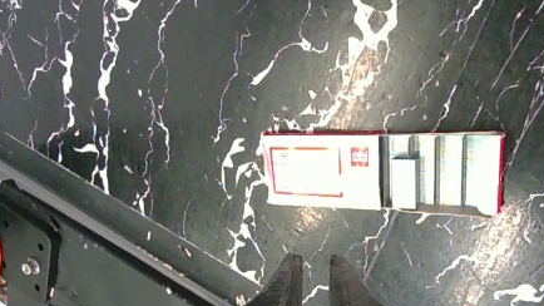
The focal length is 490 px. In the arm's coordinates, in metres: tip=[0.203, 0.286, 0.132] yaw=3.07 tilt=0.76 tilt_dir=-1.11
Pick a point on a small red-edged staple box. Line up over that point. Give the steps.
Small red-edged staple box: pixel (381, 169)
Where the gripper would land: (417, 196)
Gap right in the picture ≈ -0.018 m
Gap up in the picture ≈ 0.013 m
Picture right, in the arm's axes = (cos(yaw), sin(yaw)) = (cos(3.07), sin(3.07)) = (-0.997, 0.072)
Picture up, in the arm's axes = (-sin(yaw), cos(yaw)) = (-0.072, -0.997)
Move = gap right × picture right + gap up × picture up = -0.018 × (-0.997, 0.072) + 0.013 × (-0.072, -0.997) = (0.017, -0.014) m
Target = tip + move = (0.203, 0.286) + (0.017, -0.014) = (0.220, 0.272) m
Length of the move = √(0.017² + (-0.014)²) = 0.022 m
Lined up before moving (within 0.02 m)? 0.022 ≥ 0.02, so no
